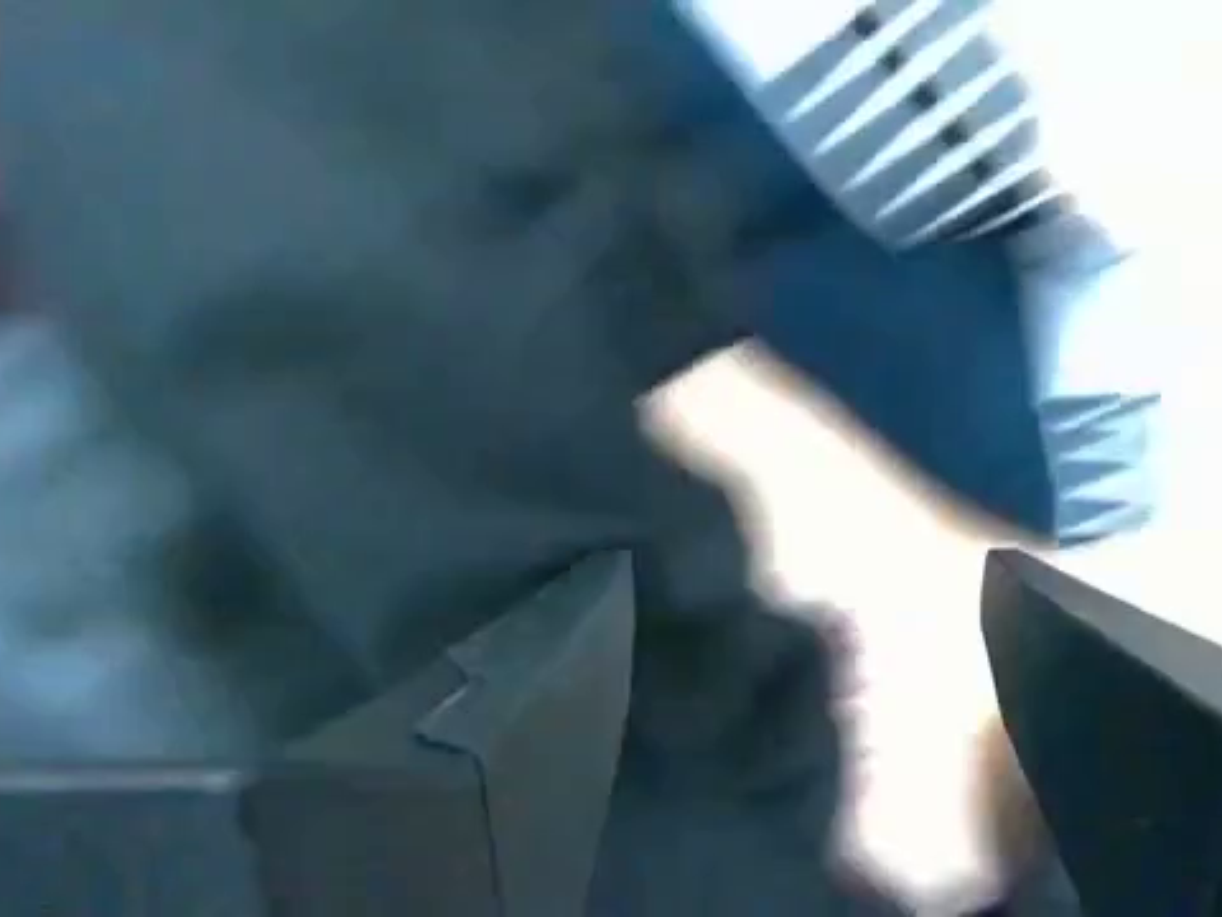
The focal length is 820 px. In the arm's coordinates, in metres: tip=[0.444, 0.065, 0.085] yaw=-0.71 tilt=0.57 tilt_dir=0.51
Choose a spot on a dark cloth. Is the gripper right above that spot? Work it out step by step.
Dark cloth: at (301, 383)
Where the gripper would land: (703, 602)
Error right in the image ≈ -0.067 m
Error up in the image ≈ 0.027 m
Image right, in the arm's axes = (cos(yaw), sin(yaw)) = (cos(-0.71), sin(-0.71)) = (0.758, -0.652)
Image up, in the arm's axes = (-sin(yaw), cos(yaw)) = (0.652, 0.758)
Move = error right * image right + error up * image up = -0.067 * (0.758, -0.652) + 0.027 * (0.652, 0.758) = (-0.033, 0.064) m
New position = tip + move = (0.444, 0.065) + (-0.033, 0.064) = (0.411, 0.129) m
Length of the move = sqrt((-0.033)^2 + 0.064^2) = 0.072 m
Lined up (within 0.02 m)? 0.072 >= 0.02, so no
